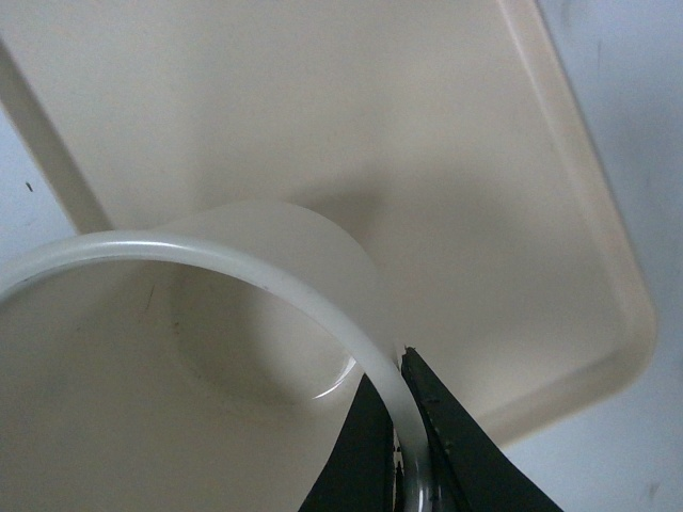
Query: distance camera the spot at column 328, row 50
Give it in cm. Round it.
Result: 19 centimetres
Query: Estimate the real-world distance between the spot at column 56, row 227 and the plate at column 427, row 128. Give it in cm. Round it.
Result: 18 centimetres
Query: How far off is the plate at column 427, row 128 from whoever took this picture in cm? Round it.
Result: 20 centimetres
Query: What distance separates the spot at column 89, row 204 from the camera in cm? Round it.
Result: 19 centimetres
